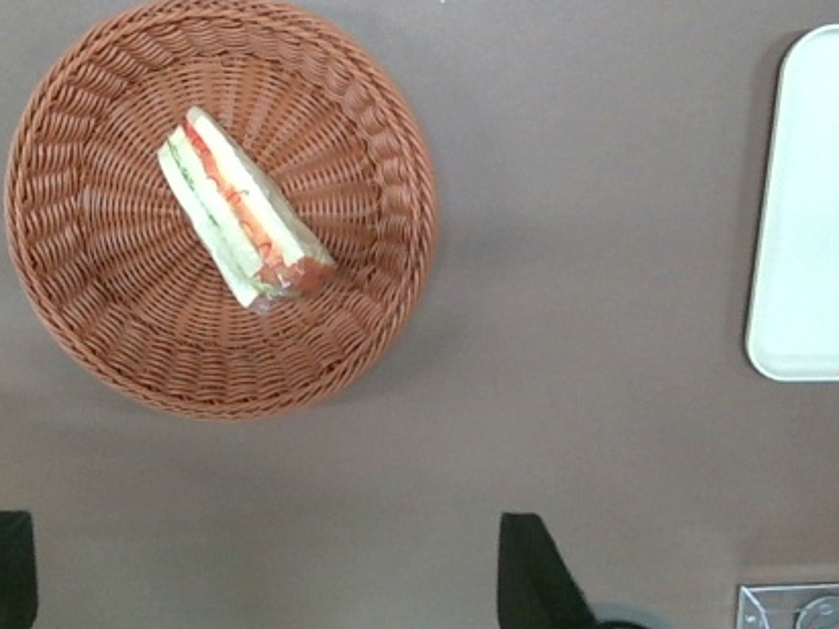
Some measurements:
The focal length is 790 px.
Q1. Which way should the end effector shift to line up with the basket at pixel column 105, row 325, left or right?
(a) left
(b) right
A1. a

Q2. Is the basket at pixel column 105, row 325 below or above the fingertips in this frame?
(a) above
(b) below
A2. a

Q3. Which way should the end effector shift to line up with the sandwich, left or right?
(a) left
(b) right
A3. a

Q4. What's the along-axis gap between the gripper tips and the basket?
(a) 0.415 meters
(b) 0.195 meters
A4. a

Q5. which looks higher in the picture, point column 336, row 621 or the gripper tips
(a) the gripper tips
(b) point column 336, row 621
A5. a

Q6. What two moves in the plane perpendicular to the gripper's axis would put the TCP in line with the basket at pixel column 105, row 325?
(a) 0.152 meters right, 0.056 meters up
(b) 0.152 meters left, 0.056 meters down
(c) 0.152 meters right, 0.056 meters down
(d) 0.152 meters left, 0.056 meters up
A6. b

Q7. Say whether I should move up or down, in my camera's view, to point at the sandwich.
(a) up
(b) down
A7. a

